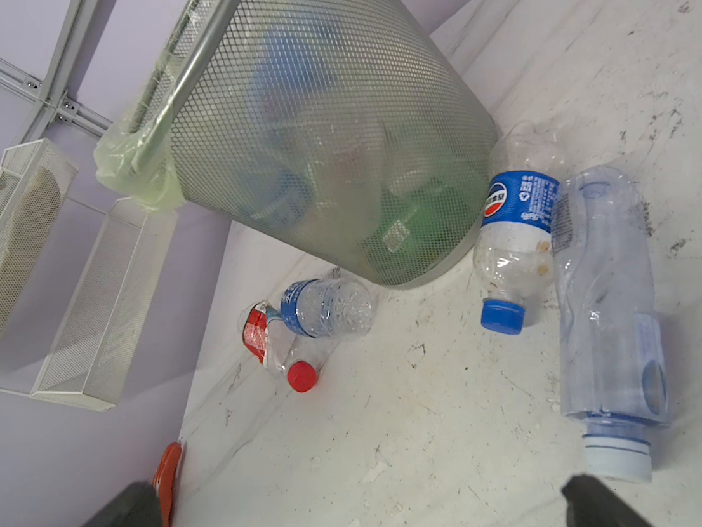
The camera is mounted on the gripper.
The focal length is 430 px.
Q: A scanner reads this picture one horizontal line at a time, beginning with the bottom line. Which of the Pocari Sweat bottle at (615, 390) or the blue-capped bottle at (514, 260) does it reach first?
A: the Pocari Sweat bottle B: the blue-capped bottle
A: A
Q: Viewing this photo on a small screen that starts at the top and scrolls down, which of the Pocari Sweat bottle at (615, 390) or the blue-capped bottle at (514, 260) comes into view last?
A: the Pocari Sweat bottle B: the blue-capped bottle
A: A
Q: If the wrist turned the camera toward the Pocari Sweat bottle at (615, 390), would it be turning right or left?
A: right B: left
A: A
